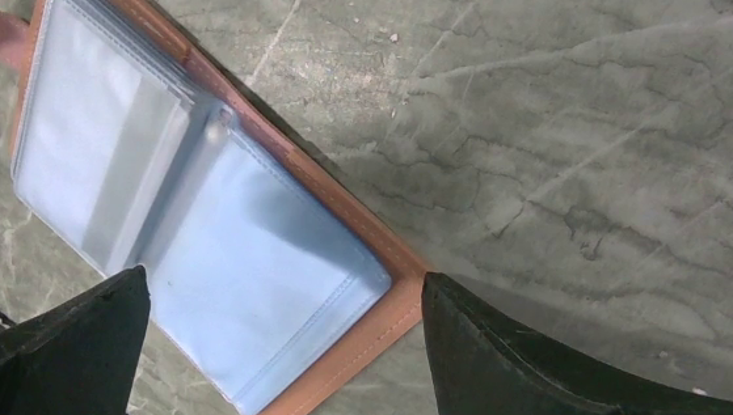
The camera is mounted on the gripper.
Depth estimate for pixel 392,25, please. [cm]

13.5 centimeters.

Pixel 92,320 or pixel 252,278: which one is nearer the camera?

Pixel 92,320.

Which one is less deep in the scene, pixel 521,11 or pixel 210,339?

Pixel 521,11.

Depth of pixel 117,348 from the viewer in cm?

12.0 centimeters.

